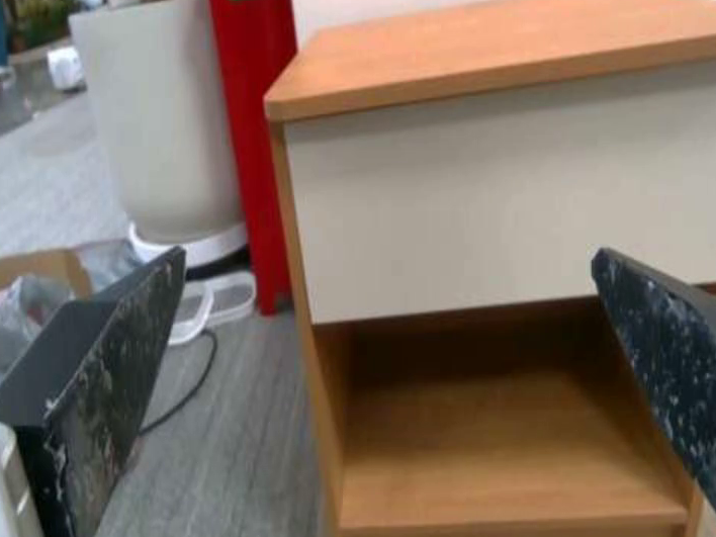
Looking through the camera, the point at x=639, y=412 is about 62.6 centimetres away.
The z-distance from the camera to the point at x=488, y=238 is 42.3 centimetres.
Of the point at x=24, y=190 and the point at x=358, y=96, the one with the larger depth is the point at x=24, y=190.
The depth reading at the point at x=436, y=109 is 38.5 centimetres.
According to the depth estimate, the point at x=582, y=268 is 42.9 centimetres from the camera.
